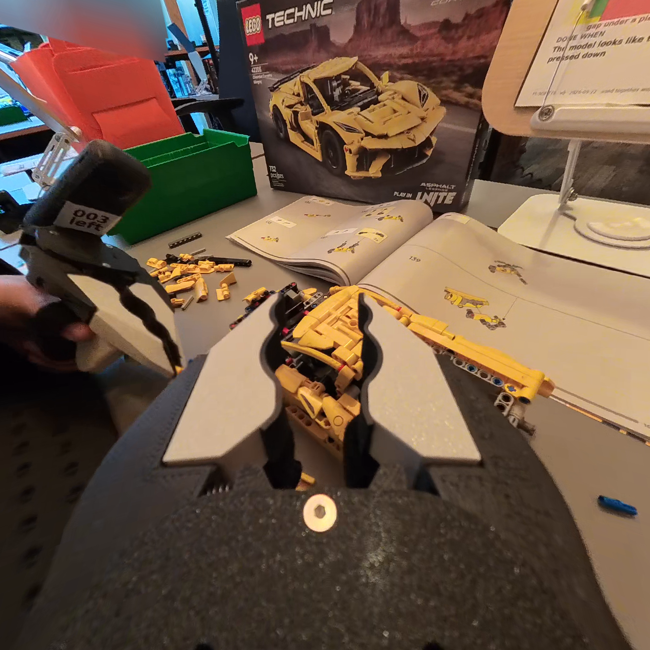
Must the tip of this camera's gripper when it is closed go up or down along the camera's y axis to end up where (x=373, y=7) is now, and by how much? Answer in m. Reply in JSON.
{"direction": "up", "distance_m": 0.363}

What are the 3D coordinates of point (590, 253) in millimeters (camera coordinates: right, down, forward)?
(301, -81, 309)

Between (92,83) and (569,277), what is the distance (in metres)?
1.13

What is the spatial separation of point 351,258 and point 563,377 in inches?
8.55

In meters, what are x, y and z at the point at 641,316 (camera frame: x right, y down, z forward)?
(0.282, -0.008, 0.243)

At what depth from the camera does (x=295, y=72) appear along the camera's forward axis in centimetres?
41.7

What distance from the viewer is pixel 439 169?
0.38 m

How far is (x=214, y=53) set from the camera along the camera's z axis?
2.23 m

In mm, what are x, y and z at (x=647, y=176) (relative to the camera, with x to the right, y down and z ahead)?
(2196, -1009, 1857)

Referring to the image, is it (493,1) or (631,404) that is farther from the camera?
(493,1)

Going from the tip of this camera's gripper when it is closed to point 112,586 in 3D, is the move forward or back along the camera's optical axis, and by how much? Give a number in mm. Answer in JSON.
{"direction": "back", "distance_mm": 111}

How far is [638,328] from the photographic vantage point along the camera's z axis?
234 mm

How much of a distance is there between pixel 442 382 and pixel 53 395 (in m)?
0.31

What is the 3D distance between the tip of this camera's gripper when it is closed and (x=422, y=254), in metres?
0.20

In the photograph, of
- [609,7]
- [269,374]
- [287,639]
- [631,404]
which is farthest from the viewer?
[609,7]

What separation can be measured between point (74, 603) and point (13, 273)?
1.127 ft

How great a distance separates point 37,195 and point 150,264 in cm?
67.4

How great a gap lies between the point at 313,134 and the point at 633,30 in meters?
0.37

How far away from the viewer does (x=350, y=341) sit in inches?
6.93

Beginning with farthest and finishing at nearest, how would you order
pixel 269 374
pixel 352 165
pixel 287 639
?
pixel 352 165
pixel 269 374
pixel 287 639

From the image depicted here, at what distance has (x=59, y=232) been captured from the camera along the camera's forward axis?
22.1 cm

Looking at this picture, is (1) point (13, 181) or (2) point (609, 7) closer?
(2) point (609, 7)

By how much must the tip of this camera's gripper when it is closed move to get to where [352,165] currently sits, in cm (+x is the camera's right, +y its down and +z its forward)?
(4.6, -24.9, 30.0)

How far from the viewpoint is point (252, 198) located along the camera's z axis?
567mm

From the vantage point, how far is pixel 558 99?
0.825ft

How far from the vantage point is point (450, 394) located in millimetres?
78

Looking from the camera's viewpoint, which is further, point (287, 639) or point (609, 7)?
point (609, 7)
